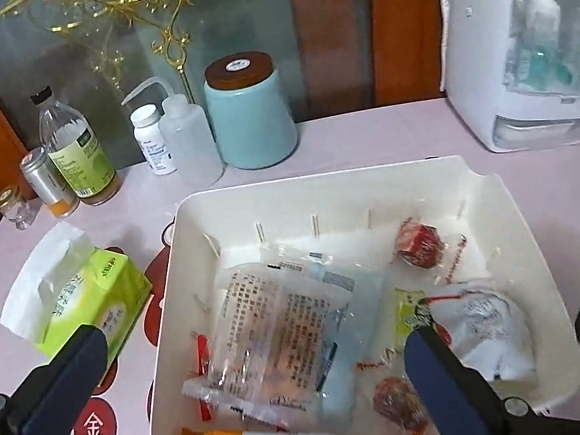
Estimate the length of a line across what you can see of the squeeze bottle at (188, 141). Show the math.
True span ≈ 6.0 cm
Edge pixels: (167, 149), (211, 133)
Span in pixels = √((211 - 167)² + (149 - 133)²) = 47 px
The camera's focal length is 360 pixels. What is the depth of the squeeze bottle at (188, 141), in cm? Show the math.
Depth = focal length · true span / span in pixels = 360 · 6.0 / 47 = 46.0 cm
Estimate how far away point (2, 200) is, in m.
0.489
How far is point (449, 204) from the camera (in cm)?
35.1
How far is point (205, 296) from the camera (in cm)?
35.3
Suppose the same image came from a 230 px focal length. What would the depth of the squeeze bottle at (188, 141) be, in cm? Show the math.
Depth = focal length · true span / span in pixels = 230 · 6.0 / 47 = 29.4 cm
